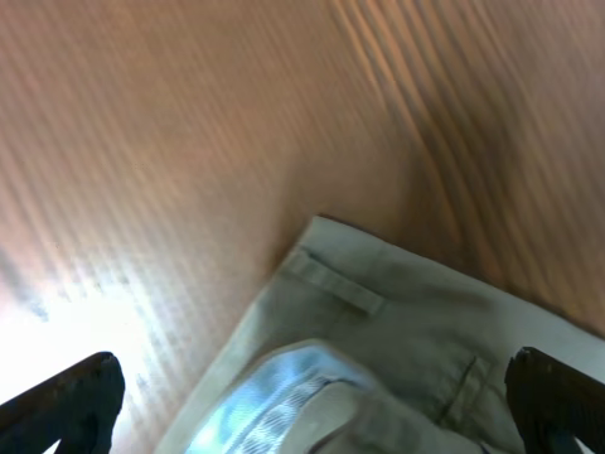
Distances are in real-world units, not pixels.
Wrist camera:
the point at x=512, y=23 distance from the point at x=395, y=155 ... 4.1 inches
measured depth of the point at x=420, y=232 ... 8.2 inches
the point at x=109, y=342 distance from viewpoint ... 7.3 inches
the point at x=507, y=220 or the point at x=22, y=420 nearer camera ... the point at x=22, y=420
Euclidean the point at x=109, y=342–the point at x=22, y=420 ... 5.1 inches
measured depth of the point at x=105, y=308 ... 7.4 inches
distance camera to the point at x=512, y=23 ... 8.7 inches
